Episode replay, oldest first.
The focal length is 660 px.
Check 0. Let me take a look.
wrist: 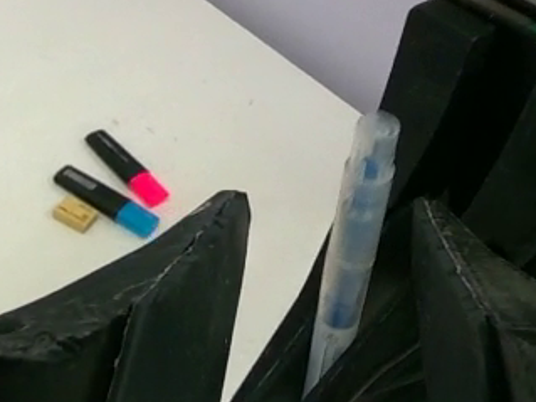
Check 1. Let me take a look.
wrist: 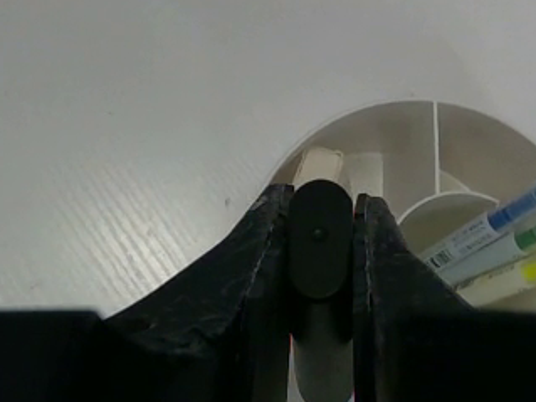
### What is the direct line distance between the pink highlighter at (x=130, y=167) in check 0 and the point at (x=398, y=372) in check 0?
55.2 centimetres.

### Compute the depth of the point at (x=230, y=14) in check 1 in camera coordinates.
35.3 centimetres.

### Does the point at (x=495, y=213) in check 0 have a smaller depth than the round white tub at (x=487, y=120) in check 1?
Yes.

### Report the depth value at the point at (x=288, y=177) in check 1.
24.9 centimetres.

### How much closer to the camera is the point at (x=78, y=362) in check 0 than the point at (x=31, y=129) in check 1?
25.7 centimetres.

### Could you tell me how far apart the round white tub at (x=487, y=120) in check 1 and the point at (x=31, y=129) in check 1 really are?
21.1 centimetres.

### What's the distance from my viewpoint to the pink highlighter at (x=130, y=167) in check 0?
68.2 centimetres.

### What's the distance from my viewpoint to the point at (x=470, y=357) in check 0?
7.7 centimetres.

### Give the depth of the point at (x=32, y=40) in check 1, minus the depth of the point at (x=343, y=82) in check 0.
-60.6 centimetres.

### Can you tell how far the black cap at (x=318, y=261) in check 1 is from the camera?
11.6 centimetres.

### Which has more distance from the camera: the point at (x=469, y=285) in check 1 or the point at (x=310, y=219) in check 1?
The point at (x=469, y=285) in check 1.

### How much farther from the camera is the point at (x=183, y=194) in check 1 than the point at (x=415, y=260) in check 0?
18.6 centimetres.

